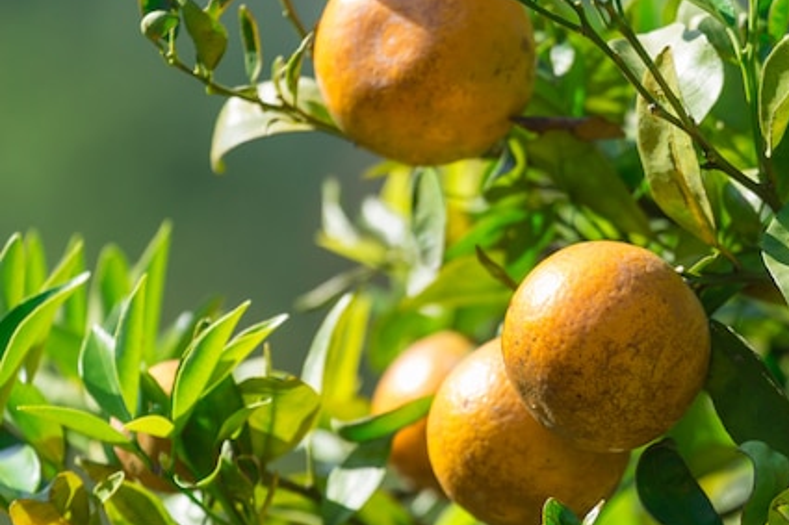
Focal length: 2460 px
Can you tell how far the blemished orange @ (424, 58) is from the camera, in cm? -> About 78.7cm.
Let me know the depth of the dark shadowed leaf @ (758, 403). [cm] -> About 76.4cm.
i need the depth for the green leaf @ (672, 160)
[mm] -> About 757mm.
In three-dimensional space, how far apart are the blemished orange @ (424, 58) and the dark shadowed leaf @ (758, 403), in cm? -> About 15.4cm.
